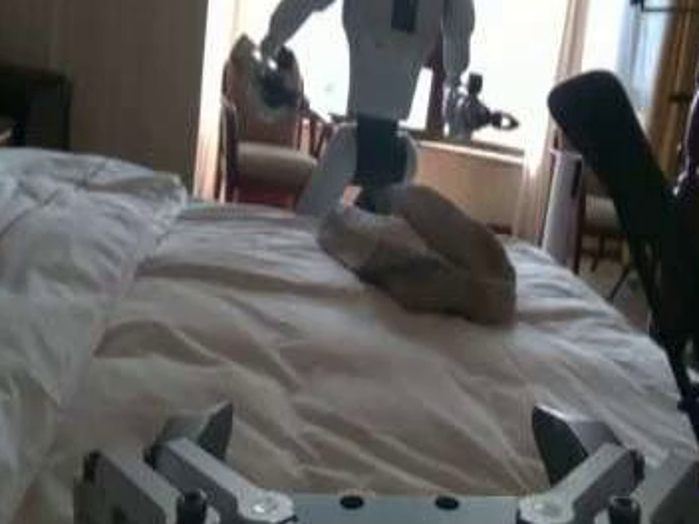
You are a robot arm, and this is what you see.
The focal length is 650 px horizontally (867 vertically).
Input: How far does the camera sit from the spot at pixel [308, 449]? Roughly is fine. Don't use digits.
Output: Seventy-six centimetres.
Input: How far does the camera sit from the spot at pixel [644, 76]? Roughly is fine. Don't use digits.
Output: Four hundred eighty-one centimetres.
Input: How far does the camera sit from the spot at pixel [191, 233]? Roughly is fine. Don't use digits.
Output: One hundred thirty-seven centimetres.
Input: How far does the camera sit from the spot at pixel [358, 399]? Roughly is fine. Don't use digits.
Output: Eighty-seven centimetres.
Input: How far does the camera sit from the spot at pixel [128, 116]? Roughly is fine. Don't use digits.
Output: Three hundred twenty-four centimetres.
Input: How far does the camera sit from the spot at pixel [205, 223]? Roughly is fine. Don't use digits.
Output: One hundred forty-seven centimetres.
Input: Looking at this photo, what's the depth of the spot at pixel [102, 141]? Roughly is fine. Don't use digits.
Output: Three hundred twenty-four centimetres.
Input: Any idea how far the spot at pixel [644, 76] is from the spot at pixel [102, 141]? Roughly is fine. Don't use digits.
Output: Three hundred eighty-seven centimetres.
